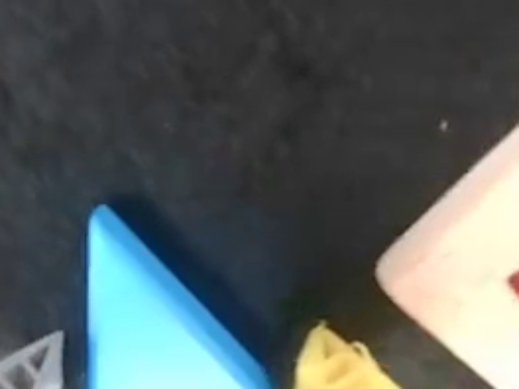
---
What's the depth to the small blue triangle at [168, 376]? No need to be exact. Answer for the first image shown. 10 cm
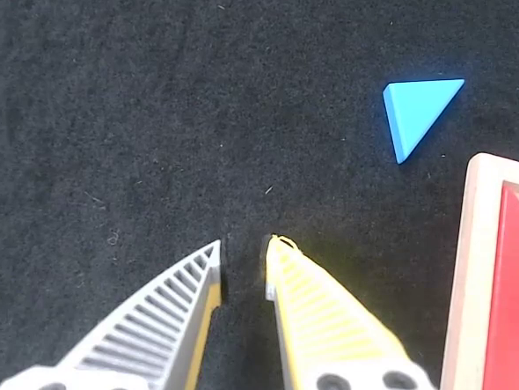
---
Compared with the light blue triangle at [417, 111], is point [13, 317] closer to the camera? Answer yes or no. Yes
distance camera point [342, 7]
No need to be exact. 19 cm
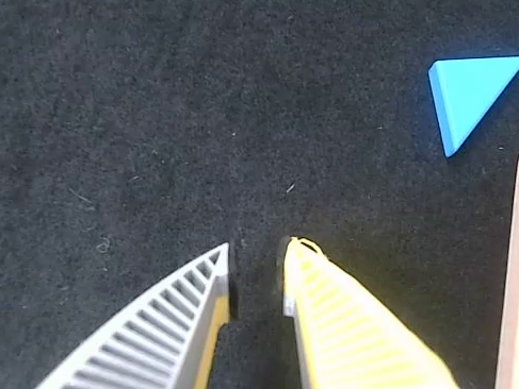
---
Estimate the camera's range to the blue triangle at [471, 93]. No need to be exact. 16 cm
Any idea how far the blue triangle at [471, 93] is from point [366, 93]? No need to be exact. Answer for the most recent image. 3 cm
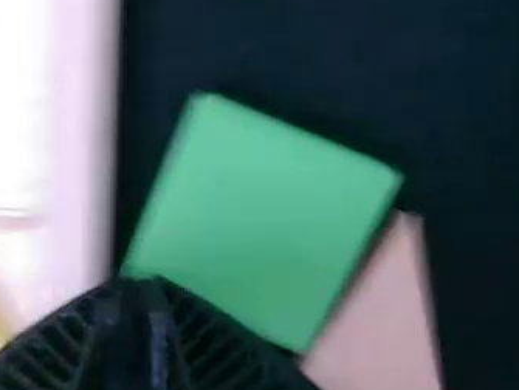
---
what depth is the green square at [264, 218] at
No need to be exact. 12 cm
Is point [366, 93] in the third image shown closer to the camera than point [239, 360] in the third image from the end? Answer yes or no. No
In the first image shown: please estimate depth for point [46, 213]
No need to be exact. 10 cm
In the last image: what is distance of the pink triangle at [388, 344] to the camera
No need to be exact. 13 cm
